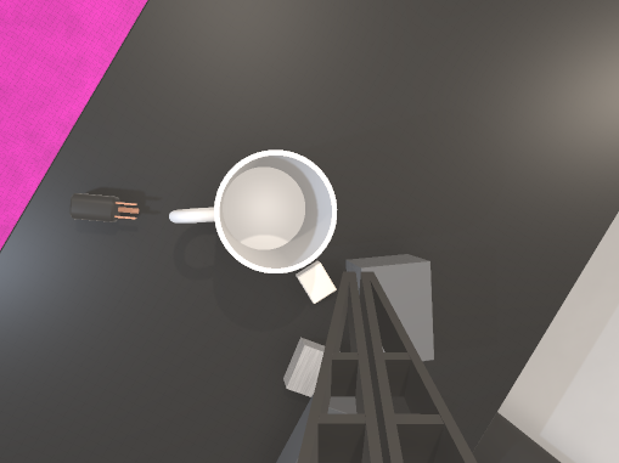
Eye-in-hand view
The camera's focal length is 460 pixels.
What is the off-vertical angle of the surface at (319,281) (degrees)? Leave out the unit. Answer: 90
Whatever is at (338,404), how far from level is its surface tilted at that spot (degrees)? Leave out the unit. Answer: 75
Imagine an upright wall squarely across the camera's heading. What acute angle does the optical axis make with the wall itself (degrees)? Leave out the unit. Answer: 11
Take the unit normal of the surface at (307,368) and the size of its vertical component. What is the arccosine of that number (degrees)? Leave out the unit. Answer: 0
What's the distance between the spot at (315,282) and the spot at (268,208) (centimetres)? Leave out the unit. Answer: 8.8
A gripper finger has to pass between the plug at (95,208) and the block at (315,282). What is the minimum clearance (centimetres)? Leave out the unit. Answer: 16.3
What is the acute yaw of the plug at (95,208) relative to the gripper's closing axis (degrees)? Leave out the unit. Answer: 6
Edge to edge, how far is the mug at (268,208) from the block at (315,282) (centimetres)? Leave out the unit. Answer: 2.9
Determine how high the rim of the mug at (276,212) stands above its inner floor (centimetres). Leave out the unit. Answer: 11.5
